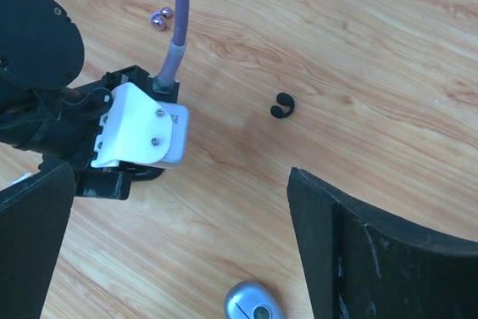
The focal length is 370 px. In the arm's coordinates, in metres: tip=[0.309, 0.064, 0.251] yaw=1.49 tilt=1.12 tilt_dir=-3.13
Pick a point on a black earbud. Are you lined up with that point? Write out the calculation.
Black earbud: at (286, 99)
Spot straight below the gripper: (231, 201)
Gap right in the picture ≈ 0.061 m
Gap up in the picture ≈ 0.103 m
Picture right, in the arm's axes = (cos(yaw), sin(yaw)) = (cos(1.49), sin(1.49)) = (0.081, 0.997)
Picture up, in the arm's axes = (-sin(yaw), cos(yaw)) = (-0.997, 0.081)
Move = gap right × picture right + gap up × picture up = 0.061 × (0.081, 0.997) + 0.103 × (-0.997, 0.081) = (-0.098, 0.069) m
Goal = tip + move = (0.309, 0.064) + (-0.098, 0.069) = (0.211, 0.133) m
Distance to move = √((-0.098)² + 0.069²) = 0.120 m
Lined up (within 0.02 m)? 0.120 ≥ 0.02, so no
